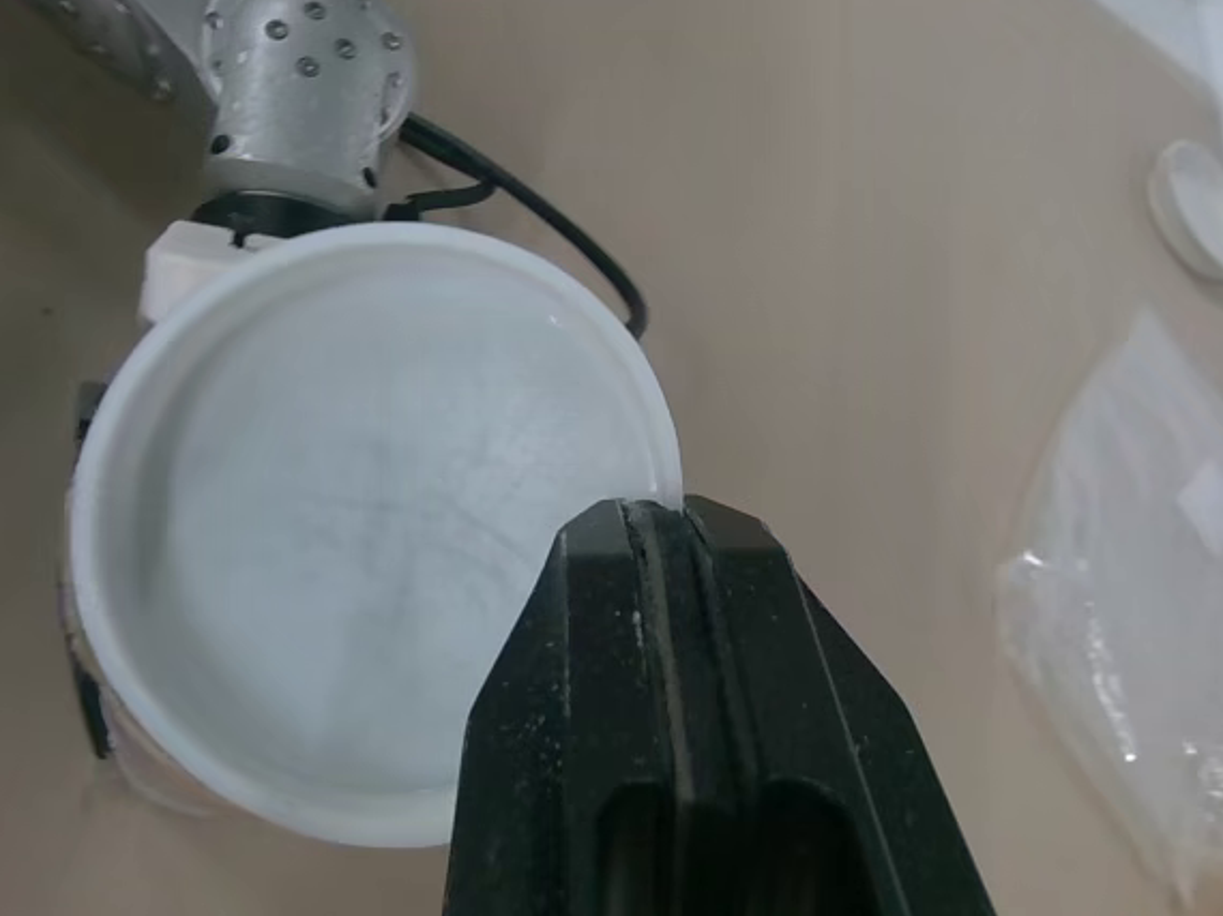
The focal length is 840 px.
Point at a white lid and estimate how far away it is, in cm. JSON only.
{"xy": [337, 460], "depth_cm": 10.4}
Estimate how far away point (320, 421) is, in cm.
10.3
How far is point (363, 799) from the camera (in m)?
0.10
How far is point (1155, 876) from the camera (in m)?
0.38
